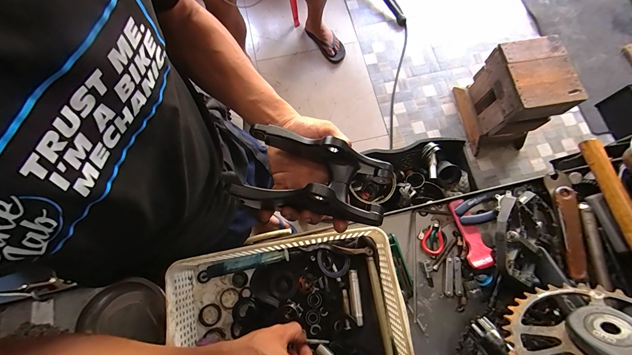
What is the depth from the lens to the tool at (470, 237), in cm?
49.0
